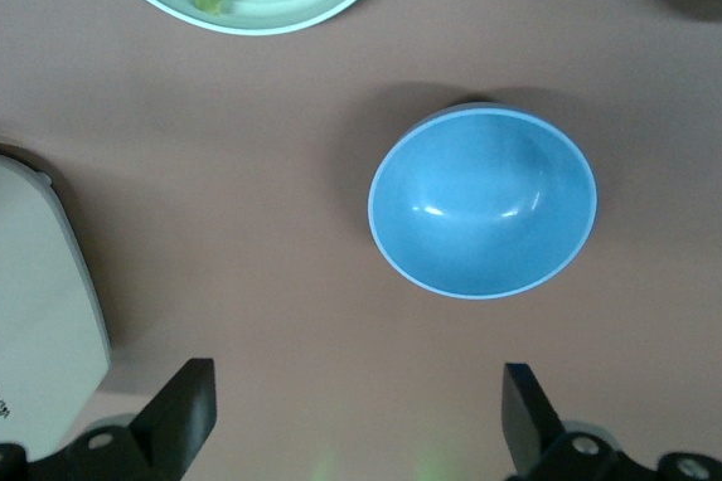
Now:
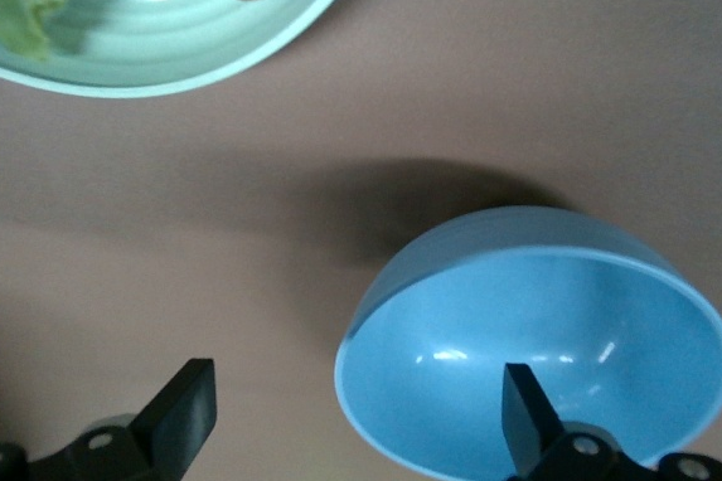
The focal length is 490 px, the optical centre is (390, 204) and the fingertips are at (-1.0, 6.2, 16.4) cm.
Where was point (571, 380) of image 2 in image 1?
[514, 227]
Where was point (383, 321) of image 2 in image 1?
[396, 171]
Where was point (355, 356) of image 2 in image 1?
[380, 195]
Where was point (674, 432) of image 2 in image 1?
[565, 254]
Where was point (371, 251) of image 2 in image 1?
[388, 143]
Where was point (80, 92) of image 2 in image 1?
[228, 31]
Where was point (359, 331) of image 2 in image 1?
[382, 173]
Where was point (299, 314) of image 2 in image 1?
[338, 195]
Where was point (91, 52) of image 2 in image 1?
[236, 12]
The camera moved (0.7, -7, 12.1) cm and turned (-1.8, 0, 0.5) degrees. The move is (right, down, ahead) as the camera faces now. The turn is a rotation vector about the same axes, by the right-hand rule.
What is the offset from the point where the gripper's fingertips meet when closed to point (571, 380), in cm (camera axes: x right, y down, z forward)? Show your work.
Same point in image 1: (514, 227)
Lens distortion: small
With the camera's turn undone = (514, 227) rotated by (1.8, 0, -0.5) degrees = (514, 211)
Parallax in y = 211 - 380 = -169 px
Pixels from centre = 211 - 204 = 7 px
Depth = (focal length × move down - pixels from centre × move ahead) / parallax = (490 × (-7) - 7 × 12.1) / (-169) = (-3430 - 84.7) / (-169) = -3514.7 / (-169) = 20.8 cm
Right of the camera = (x - centre x) × depth / focal length = (571 - 390) × 20.8 / 490 = 7.7 cm
Down from the camera = (y - centre y) × depth / focal length = (380 - 204) × 20.8 / 490 = 7.5 cm
From the fingertips = (right, down, depth) - fingertips = (7.7, 7.5, 20.8) - (-1.0, 6.2, 16.4) = (8.7, 1.3, 4.4) cm
If I closed now, would that point be between the fingertips? no
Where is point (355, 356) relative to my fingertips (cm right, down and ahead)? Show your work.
Same point in image 1: (380, 195)
Lens distortion: small
With the camera's turn undone = (380, 195) rotated by (1.8, 0, -0.5) degrees = (380, 180)
Parallax in y = 180 - 356 = -176 px
Pixels from centre = 180 - 204 = -24 px
Depth = (focal length × move down - pixels from centre × move ahead) / parallax = (490 × (-7) - (-24) × 12.1) / (-176) = (-3430 - (-290.4)) / (-176) = -3139.6 / (-176) = 17.8 cm
Right of the camera = (x - centre x) × depth / focal length = (355 - 390) × 17.8 / 490 = -1.3 cm
Down from the camera = (y - centre y) × depth / focal length = (356 - 204) × 17.8 / 490 = 5.5 cm
From the fingertips = (right, down, depth) - fingertips = (-1.3, 5.5, 17.8) - (-1.0, 6.2, 16.4) = (-0.3, -0.7, 1.4) cm
If I closed now, would that point be between the fingertips? maybe
